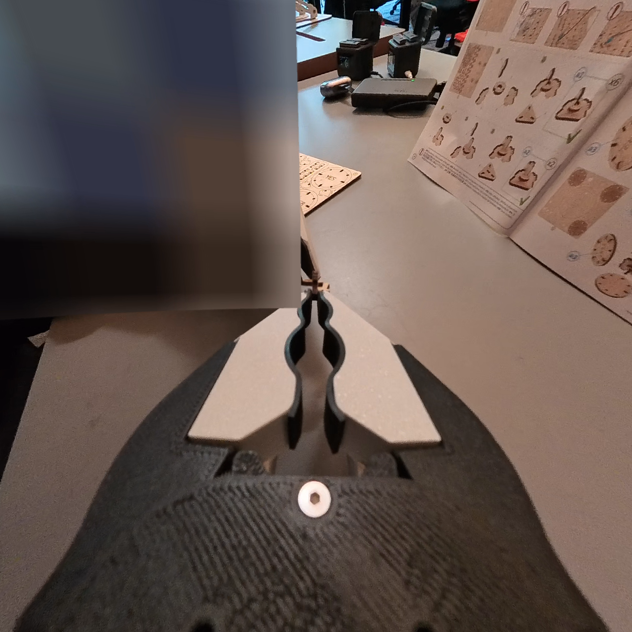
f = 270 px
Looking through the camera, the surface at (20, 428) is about 20.7 cm away.
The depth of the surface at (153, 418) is 6.9 cm.
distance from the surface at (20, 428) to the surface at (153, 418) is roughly 24.2 cm
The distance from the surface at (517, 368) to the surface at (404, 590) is 18.2 cm.
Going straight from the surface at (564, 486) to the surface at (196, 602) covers 18.4 cm.
